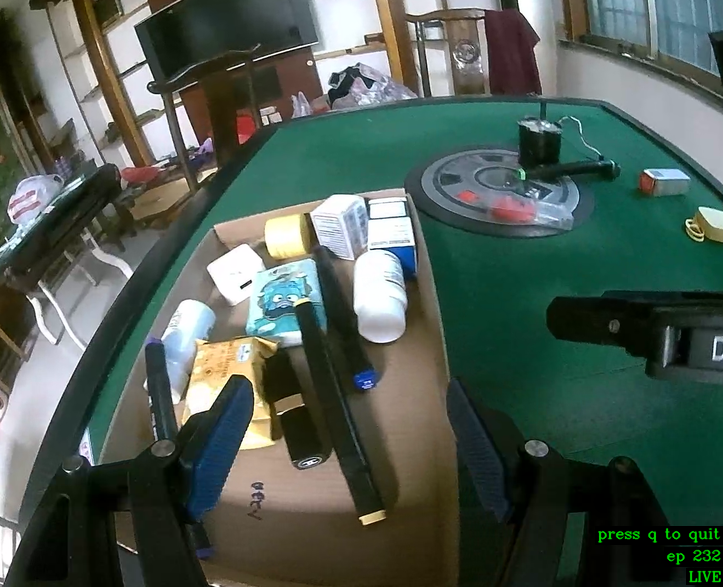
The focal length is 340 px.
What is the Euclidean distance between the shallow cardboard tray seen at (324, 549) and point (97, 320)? 205.2 centimetres
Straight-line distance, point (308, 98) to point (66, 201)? 162.0 centimetres
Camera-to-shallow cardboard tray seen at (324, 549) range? 13.2 centimetres
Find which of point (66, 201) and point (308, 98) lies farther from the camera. point (308, 98)
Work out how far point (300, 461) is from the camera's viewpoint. 15.7 centimetres
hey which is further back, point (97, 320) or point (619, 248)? point (97, 320)
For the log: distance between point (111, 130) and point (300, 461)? 305.3 centimetres
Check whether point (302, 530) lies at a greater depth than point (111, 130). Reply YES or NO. NO
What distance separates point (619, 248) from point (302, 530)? 33.1 centimetres
